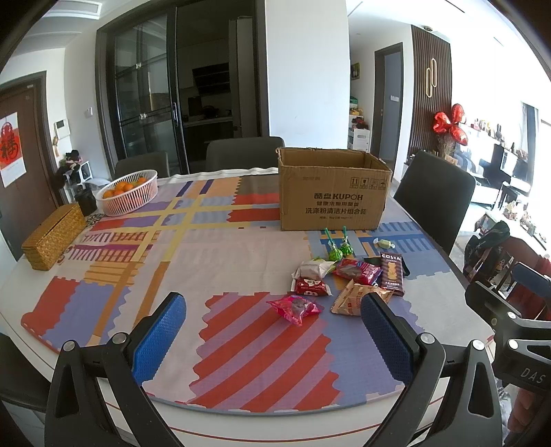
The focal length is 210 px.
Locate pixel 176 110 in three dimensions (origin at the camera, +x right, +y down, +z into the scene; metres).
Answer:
(-0.780, -1.001, 1.373)

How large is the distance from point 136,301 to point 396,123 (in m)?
4.069

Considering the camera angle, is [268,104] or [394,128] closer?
[268,104]

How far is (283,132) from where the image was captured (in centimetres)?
142.9

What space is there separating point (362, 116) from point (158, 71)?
3.499 meters

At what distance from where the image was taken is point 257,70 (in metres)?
1.175

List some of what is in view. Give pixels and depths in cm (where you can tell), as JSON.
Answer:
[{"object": "woven box", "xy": [52, 236]}, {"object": "red packet", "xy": [310, 287], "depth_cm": 31.3}, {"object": "open cardboard box", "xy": [332, 193], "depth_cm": 40.1}, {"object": "pink packet", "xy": [294, 308], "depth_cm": 26.0}]

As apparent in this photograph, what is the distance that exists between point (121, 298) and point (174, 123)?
5.327 ft

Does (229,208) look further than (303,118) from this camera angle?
No

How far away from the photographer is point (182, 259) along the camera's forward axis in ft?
1.309

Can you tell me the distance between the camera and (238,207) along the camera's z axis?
0.563 meters

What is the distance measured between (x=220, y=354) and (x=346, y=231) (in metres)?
0.359

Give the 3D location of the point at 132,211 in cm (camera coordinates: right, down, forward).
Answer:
(-46.3, -7.3, 58.3)

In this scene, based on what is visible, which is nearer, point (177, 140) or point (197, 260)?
point (197, 260)

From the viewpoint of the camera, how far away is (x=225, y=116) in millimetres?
3108

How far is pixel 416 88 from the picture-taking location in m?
1.624

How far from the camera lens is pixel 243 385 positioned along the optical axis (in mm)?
205

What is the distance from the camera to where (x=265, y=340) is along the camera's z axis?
0.854 feet
